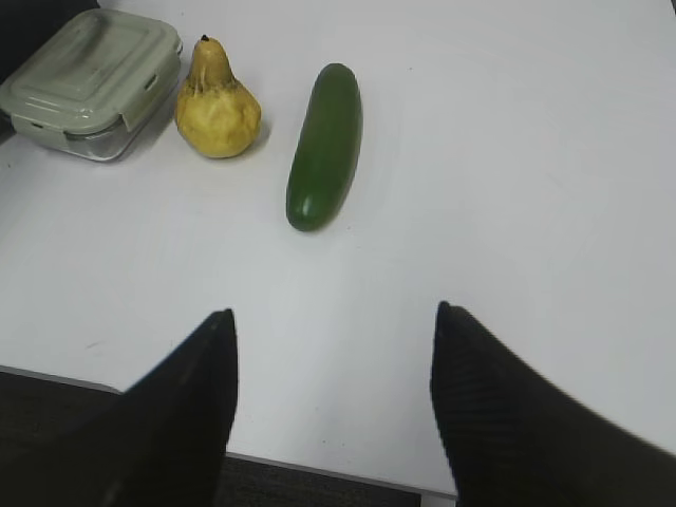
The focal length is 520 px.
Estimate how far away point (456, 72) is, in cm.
50.8
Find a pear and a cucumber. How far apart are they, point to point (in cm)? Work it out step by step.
Pear: at (217, 110), depth ≈ 39.0 cm
Cucumber: at (327, 152), depth ≈ 38.9 cm
Offset in the image plane ≈ 8.9 cm
Depth offset = 39.0 - 38.9 = 0.1 cm
Distance = sqrt(offset in the image plane^2 + depth offset^2) = sqrt(8.9^2 + 0.1^2) = 8.9 cm
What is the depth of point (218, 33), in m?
0.531
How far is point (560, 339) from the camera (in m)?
0.349
